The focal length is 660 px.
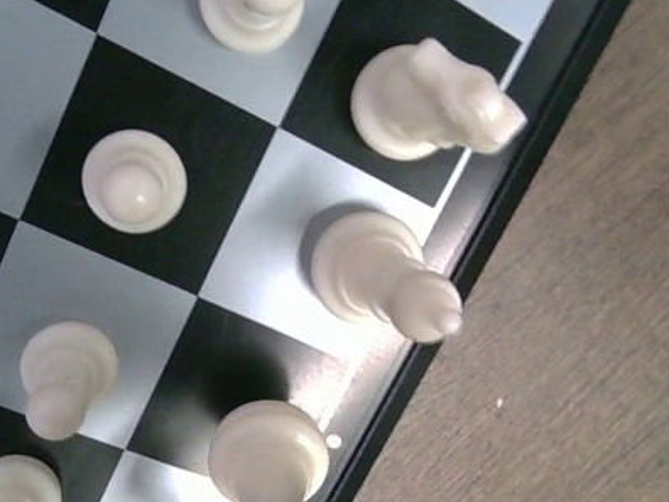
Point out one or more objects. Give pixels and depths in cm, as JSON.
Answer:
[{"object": "knight", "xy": [429, 97], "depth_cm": 9.4}, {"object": "bishop", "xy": [379, 272], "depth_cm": 10.2}]

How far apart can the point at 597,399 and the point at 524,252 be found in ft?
0.142

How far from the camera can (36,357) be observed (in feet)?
0.337

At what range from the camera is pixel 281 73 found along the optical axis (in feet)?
0.359

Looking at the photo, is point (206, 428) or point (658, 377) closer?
point (206, 428)

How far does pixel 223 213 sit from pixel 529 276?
0.238 feet

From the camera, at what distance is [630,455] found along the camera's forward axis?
0.167m

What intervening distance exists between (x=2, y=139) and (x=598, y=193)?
11.9 cm

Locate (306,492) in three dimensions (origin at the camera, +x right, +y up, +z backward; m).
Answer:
(-0.004, -0.038, -0.102)

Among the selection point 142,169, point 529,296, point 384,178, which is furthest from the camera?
point 529,296

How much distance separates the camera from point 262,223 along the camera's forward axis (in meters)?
0.113

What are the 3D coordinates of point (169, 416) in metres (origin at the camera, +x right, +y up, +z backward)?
(-0.030, -0.030, -0.116)

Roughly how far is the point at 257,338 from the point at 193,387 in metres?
0.015

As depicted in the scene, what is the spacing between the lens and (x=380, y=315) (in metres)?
0.100

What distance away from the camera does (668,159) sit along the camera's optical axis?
152 mm

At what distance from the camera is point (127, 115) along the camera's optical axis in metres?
0.104

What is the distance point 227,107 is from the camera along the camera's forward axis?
10.8cm

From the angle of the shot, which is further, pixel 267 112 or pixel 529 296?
pixel 529 296
